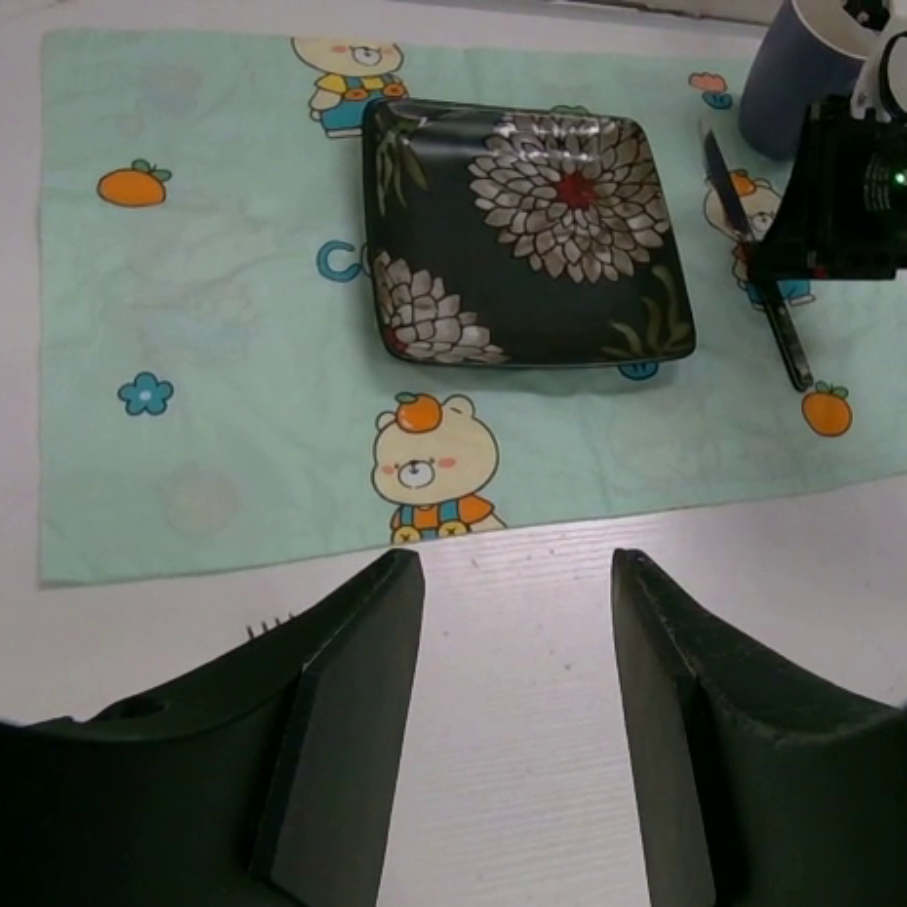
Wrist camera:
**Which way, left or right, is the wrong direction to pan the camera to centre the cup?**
left

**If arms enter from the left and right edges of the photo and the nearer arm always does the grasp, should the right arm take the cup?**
yes

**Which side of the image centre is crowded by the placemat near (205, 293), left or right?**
left

